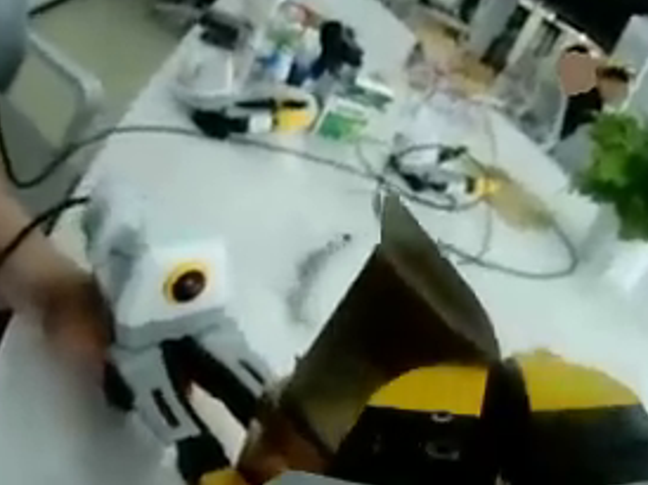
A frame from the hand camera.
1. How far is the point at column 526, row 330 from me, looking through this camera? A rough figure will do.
0.60 meters
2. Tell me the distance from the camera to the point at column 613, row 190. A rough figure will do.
0.74 meters
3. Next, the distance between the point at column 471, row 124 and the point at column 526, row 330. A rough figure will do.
0.93 meters
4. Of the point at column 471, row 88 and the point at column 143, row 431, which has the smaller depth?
the point at column 143, row 431
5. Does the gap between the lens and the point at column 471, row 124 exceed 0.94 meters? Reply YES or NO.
YES
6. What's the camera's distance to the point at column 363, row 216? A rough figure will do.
0.69 meters
